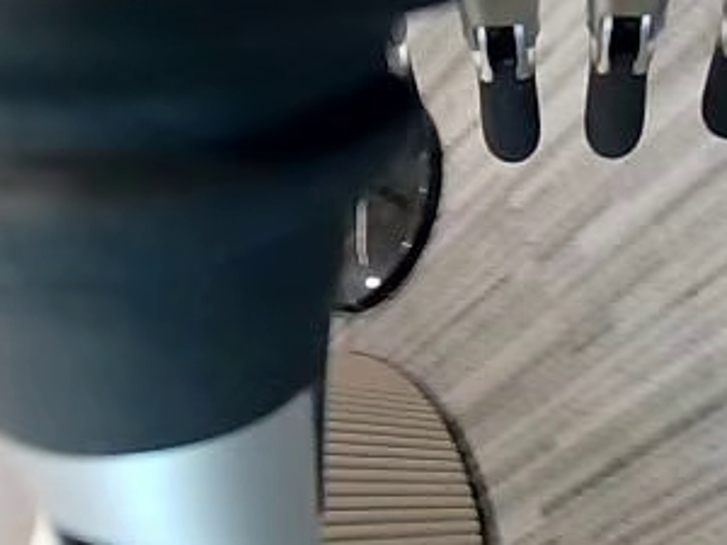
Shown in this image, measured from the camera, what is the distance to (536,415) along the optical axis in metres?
0.772

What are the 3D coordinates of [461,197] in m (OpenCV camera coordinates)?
(0.122, -0.092, 0.924)

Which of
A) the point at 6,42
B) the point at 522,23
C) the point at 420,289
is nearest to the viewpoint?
the point at 6,42

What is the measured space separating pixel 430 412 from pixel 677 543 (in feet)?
1.063

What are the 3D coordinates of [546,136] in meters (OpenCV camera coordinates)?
(0.206, -0.153, 0.837)

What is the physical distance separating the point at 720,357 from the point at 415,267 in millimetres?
419

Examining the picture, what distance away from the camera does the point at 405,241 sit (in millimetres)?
969

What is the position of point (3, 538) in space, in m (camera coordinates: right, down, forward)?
(-0.493, 0.372, 1.129)

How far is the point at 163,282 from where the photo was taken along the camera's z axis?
0.058 m

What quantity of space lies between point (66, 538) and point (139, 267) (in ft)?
0.104

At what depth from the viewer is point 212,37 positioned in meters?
0.051

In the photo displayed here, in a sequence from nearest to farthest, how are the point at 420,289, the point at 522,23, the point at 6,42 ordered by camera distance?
the point at 6,42
the point at 522,23
the point at 420,289

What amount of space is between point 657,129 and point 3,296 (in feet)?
2.491

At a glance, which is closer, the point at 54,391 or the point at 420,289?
the point at 54,391

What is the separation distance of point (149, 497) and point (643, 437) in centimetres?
68.4

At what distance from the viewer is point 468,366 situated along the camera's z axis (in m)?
0.860

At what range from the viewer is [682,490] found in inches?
25.15

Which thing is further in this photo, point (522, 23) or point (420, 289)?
point (420, 289)

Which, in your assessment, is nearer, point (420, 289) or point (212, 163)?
point (212, 163)

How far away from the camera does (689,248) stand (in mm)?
679

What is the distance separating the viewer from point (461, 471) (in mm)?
831

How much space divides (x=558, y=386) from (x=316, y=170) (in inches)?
29.19

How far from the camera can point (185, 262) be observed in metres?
0.058
